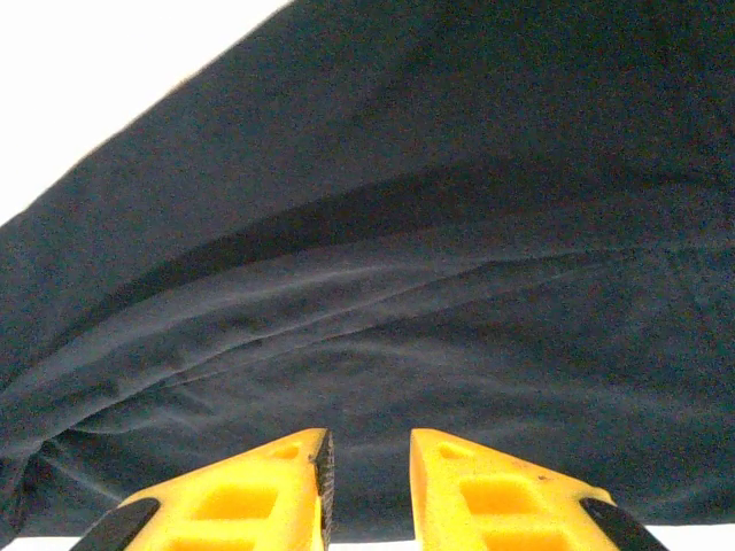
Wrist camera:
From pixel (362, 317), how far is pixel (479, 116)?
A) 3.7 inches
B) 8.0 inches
A
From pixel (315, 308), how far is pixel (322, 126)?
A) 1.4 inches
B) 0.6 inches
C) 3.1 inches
C
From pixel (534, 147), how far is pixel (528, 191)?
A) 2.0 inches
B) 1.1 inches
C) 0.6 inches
C
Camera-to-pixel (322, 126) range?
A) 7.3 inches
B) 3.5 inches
A
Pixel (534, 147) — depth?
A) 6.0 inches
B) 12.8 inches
A
